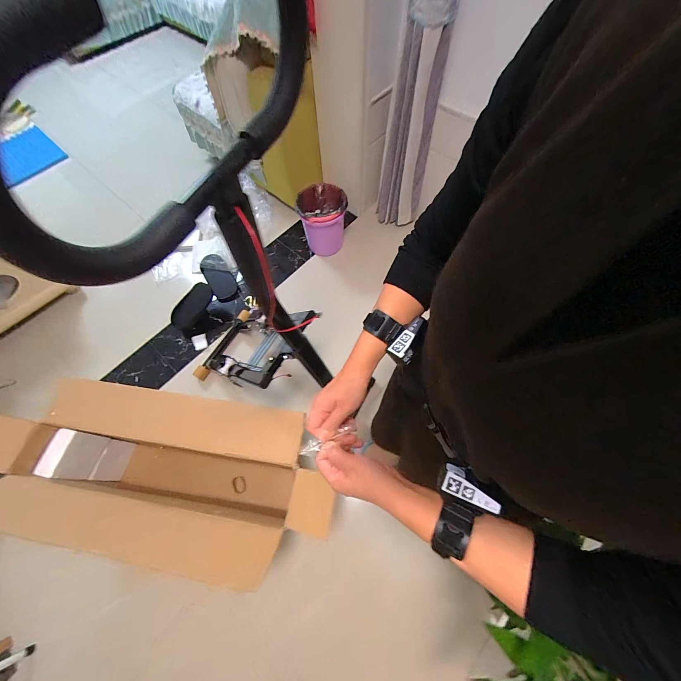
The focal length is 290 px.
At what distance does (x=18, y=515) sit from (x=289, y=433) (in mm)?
669

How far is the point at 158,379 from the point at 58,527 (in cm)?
75.3

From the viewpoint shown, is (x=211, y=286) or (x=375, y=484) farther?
(x=211, y=286)

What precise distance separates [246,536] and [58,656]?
108.3 centimetres

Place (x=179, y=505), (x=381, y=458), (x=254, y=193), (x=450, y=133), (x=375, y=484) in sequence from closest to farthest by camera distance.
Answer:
(x=375, y=484) < (x=179, y=505) < (x=381, y=458) < (x=450, y=133) < (x=254, y=193)

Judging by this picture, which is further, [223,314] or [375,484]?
[223,314]

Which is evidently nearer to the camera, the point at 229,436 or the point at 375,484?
the point at 375,484

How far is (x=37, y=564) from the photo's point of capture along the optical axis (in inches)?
46.91

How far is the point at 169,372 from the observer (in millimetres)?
1434

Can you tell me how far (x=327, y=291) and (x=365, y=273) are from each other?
26.2cm

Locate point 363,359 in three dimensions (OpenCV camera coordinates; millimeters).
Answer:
(33, 27, 423)

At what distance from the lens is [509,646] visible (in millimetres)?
478

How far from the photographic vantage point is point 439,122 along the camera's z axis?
4.242ft

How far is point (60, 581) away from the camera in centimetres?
120.6

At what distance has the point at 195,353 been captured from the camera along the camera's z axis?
147.8 cm

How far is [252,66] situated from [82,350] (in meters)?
1.751

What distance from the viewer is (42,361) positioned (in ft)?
5.408

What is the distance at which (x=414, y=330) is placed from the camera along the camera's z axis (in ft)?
1.311

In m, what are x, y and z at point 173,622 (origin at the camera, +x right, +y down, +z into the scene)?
(-0.735, 1.245, 1.296)

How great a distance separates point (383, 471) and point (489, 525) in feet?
0.424

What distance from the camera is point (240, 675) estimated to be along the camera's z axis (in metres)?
1.224

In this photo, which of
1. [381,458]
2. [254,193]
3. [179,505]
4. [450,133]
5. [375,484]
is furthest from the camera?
[254,193]

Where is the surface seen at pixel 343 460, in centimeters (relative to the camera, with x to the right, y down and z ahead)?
(0.4, 16.0, 39.0)
